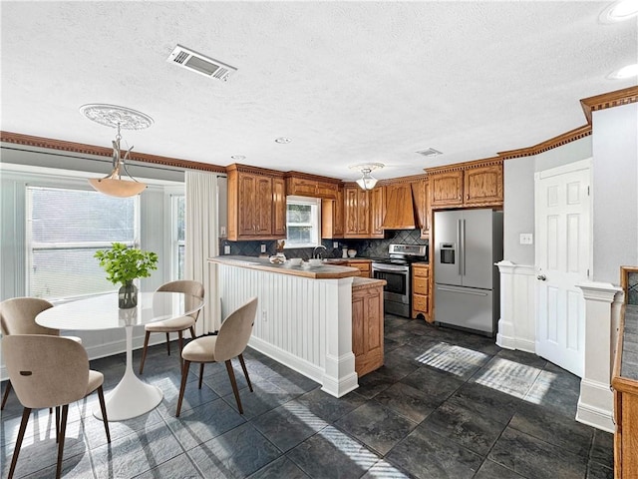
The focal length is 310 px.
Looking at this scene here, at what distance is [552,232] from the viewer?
131 inches

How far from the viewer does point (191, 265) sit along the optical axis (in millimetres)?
4234

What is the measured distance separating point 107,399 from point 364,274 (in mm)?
4232

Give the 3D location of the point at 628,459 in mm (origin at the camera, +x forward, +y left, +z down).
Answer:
(1006, -1001, 711)

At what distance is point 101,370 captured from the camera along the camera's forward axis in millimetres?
3289

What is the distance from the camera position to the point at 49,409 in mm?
2516

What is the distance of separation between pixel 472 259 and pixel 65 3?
464 centimetres

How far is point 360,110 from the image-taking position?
2.48 m

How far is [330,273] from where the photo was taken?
2697 mm

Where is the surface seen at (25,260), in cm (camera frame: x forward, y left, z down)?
(330, 312, 23)

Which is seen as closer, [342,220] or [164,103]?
[164,103]

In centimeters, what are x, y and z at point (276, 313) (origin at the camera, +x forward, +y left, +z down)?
(347, 47, 83)

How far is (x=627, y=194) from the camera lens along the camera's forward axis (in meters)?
2.20

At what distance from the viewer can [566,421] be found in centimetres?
233

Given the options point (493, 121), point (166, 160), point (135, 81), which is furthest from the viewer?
point (166, 160)

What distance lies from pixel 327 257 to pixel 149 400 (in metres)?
4.13

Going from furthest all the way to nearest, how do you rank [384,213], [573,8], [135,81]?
[384,213], [135,81], [573,8]

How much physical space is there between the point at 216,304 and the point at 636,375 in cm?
432

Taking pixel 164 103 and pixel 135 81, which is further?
pixel 164 103

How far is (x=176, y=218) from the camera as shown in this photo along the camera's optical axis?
4.36 metres

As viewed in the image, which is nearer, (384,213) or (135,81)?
(135,81)

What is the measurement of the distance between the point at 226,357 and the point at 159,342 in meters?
2.22

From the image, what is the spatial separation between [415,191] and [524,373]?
3233 mm
